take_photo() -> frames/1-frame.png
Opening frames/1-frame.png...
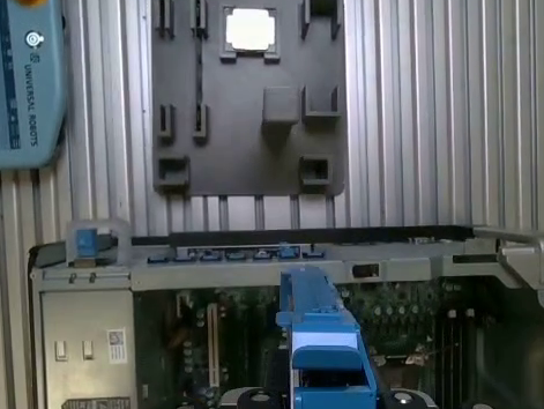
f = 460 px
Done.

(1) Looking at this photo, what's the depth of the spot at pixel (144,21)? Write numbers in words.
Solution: Twenty inches
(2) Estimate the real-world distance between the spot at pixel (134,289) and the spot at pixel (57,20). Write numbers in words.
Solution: Twelve inches
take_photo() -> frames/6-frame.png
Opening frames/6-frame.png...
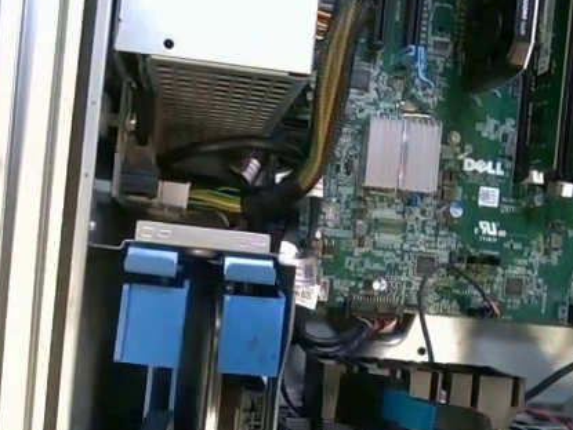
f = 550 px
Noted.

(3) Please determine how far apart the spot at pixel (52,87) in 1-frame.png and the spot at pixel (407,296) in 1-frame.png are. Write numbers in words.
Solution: Seventeen inches
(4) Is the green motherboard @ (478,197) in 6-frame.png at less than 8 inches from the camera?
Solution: No
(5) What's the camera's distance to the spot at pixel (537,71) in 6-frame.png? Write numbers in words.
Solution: Fourteen inches
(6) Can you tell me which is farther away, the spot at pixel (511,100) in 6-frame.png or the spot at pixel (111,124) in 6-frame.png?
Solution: The spot at pixel (511,100) in 6-frame.png
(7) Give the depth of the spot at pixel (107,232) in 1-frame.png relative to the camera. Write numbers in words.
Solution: Fourteen inches
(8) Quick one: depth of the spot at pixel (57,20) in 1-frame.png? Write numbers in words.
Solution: Eighteen inches
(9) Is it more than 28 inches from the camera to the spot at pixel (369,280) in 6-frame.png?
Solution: No
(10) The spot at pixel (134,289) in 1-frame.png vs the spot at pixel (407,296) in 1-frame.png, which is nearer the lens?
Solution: The spot at pixel (134,289) in 1-frame.png
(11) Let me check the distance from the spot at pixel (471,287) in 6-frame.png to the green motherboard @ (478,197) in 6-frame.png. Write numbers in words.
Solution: Two inches
